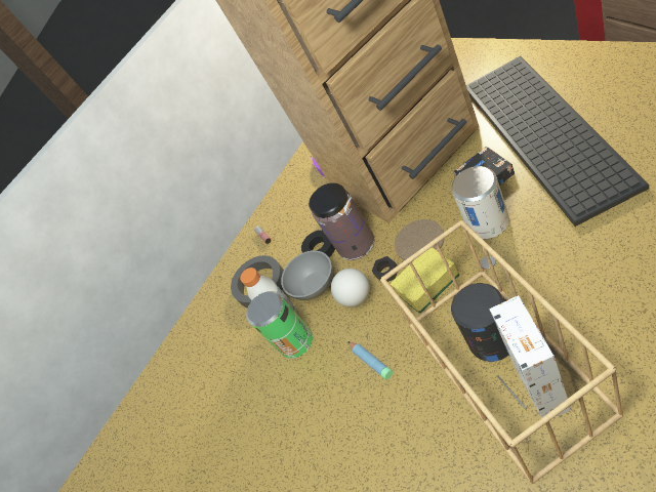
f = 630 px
From the viewpoint of this photo, the can at (x=480, y=321) is 851 mm away.
Of the spot at pixel (x=577, y=373) and the marker at (x=371, y=360), nearest the camera position is the spot at pixel (x=577, y=373).
The can at (x=480, y=321) and the sponge at (x=431, y=277) are 178 mm apart.
The camera is separated from the sponge at (x=431, y=277) by 1016 mm.
The distance between the camera and the spot at pixel (x=535, y=30) comes out to 2574 mm.
In this photo, of the spot at pixel (x=56, y=489) and the spot at pixel (x=550, y=283), the more distant one is the spot at pixel (x=56, y=489).
